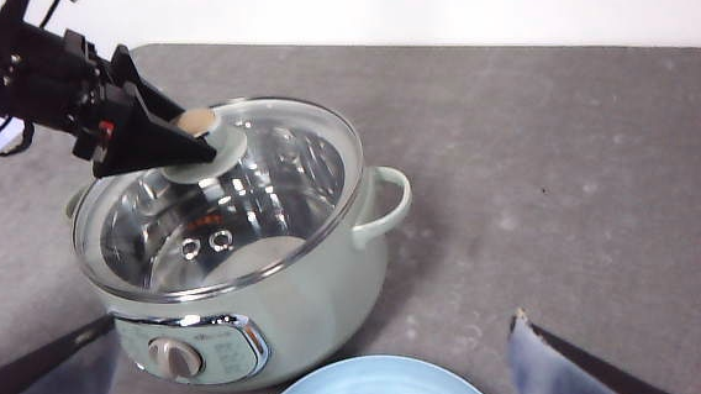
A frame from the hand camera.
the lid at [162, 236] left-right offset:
left: 14.1 centimetres
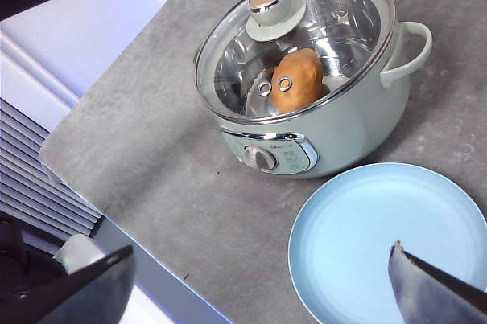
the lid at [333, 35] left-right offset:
right: 9.5 centimetres
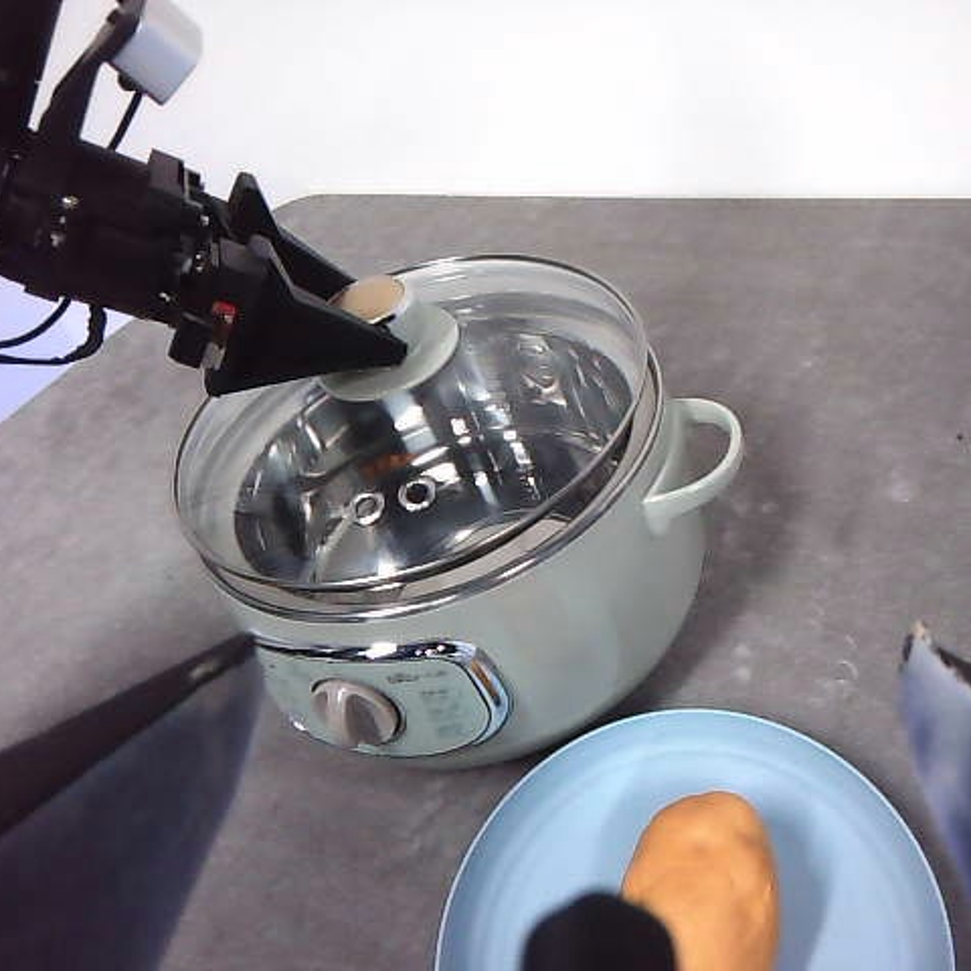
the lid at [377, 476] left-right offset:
left: 11.9 centimetres
